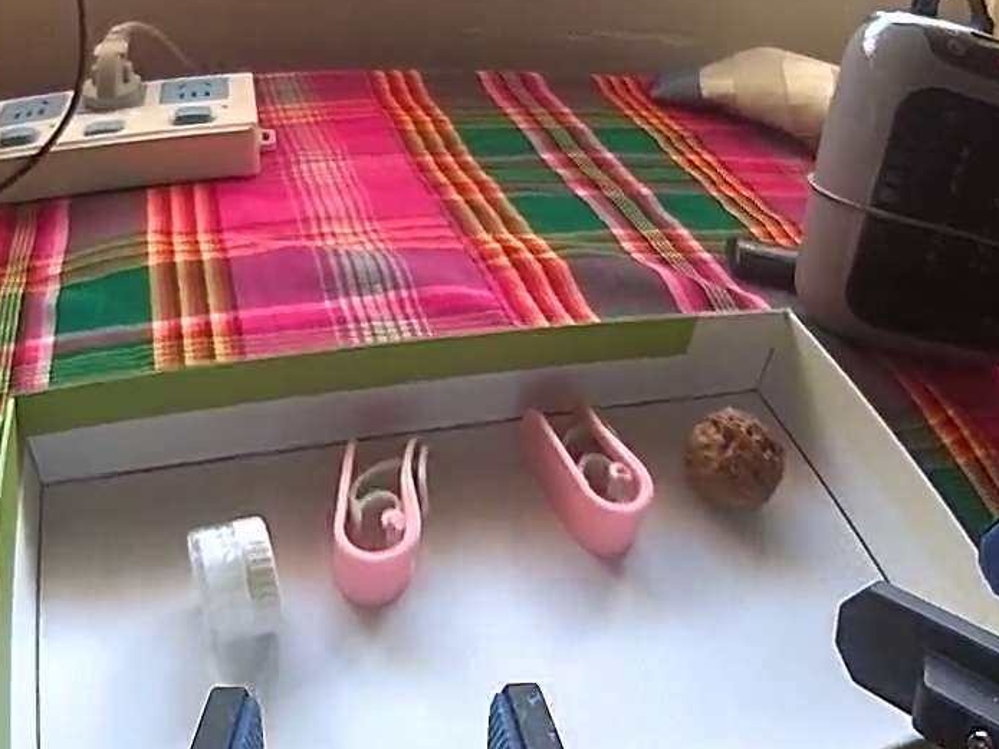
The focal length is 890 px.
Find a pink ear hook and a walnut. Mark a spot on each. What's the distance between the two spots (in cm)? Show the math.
Pink ear hook: at (598, 485), depth ≈ 24.6 cm
Walnut: at (733, 459), depth ≈ 23.4 cm
Gap across the image ≈ 3.8 cm
Depth gap = 24.6 - 23.4 = 1.2 cm
Straight-line distance = sqrt(gap across the image^2 + depth gap^2) = sqrt(3.8^2 + 1.2^2) = 4.0 cm
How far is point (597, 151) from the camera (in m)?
0.423
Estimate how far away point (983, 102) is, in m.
0.230
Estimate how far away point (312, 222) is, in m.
0.353
